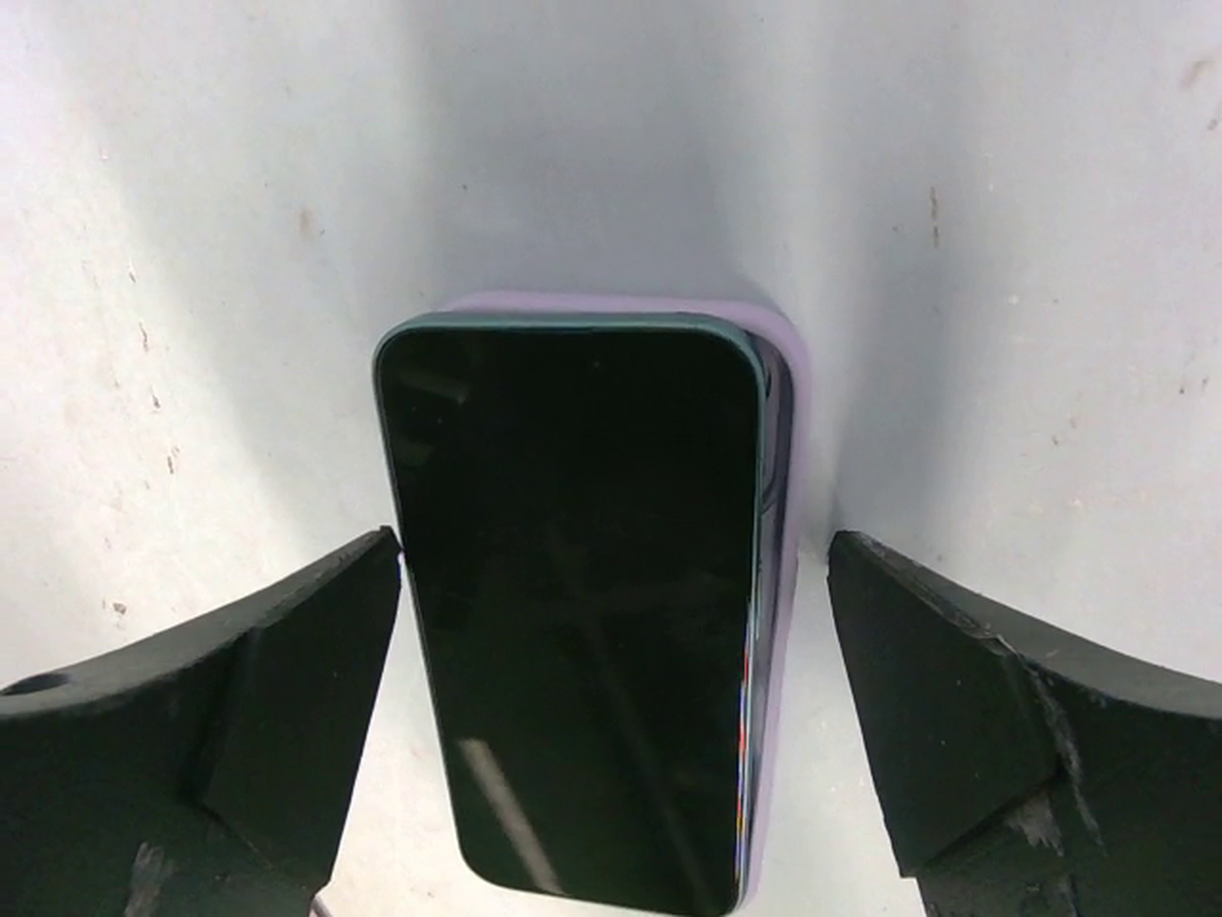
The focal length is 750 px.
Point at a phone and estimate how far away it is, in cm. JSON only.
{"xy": [579, 457], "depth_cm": 13.1}
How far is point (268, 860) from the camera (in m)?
0.094
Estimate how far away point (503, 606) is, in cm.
14.8
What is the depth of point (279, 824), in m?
0.097
